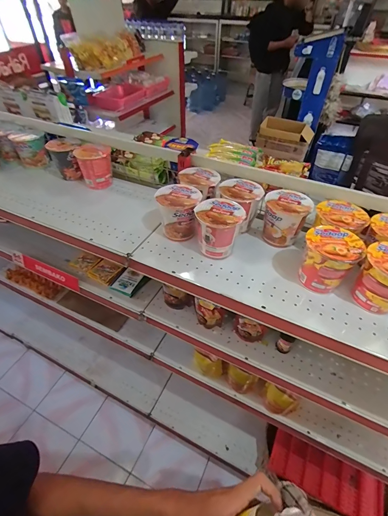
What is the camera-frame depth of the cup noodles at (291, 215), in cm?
67.9
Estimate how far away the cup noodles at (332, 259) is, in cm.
57.2
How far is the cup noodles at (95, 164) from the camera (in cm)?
87.3
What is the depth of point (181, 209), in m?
0.637
